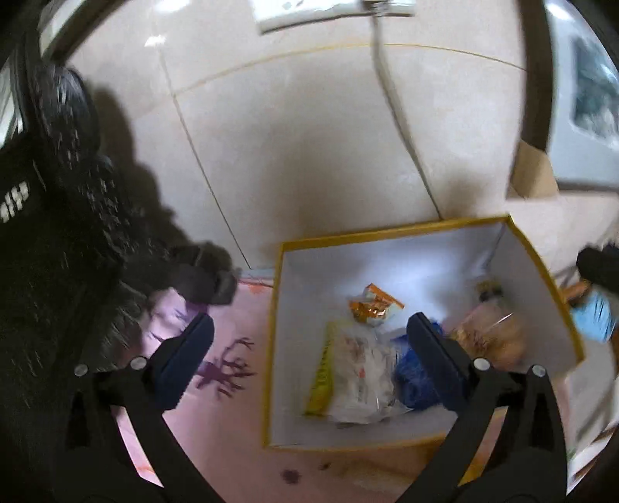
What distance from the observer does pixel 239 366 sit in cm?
29.5

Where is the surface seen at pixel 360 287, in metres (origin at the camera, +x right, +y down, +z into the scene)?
(0.077, 0.059, 0.343)

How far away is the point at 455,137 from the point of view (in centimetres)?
24.0

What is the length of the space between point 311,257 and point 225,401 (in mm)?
232

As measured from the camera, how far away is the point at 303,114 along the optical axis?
24.2 centimetres

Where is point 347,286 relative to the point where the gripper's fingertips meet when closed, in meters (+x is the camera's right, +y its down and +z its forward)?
(0.056, 0.022, 0.212)

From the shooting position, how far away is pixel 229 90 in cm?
22.0

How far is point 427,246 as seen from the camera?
28.1cm

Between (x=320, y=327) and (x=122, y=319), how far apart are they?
32.7 centimetres

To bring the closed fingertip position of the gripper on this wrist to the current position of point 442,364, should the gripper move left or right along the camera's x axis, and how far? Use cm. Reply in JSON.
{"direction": "right", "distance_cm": 5.1}

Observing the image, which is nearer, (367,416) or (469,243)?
(367,416)

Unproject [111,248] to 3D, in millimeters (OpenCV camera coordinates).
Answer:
(-336, 2, 300)

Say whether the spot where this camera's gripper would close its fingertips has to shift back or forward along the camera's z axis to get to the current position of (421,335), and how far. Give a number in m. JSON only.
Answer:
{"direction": "back", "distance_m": 0.036}

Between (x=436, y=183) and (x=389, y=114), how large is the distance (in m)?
0.12

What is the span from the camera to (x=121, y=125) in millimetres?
234

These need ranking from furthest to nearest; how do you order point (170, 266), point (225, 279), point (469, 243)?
point (225, 279) → point (170, 266) → point (469, 243)

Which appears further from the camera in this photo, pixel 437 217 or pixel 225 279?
pixel 225 279

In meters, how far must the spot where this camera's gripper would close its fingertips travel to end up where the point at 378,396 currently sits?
0.18

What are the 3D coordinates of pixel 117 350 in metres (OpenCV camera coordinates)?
(-0.304, 0.163, 0.256)

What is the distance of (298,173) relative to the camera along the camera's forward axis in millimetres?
299

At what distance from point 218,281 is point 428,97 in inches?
15.82

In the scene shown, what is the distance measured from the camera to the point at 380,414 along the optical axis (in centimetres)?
21.0

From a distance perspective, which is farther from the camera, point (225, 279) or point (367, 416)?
point (225, 279)

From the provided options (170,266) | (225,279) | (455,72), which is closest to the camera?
(455,72)

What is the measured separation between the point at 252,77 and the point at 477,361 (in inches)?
11.83

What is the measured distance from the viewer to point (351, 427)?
0.21 meters

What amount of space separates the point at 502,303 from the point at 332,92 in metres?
0.36
